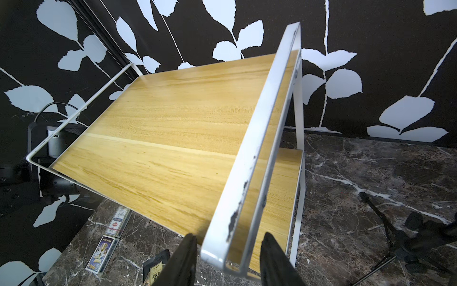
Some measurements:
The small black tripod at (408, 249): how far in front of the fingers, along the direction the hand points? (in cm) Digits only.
8.9
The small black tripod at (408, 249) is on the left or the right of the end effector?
right
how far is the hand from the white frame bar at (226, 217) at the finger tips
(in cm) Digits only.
3.3
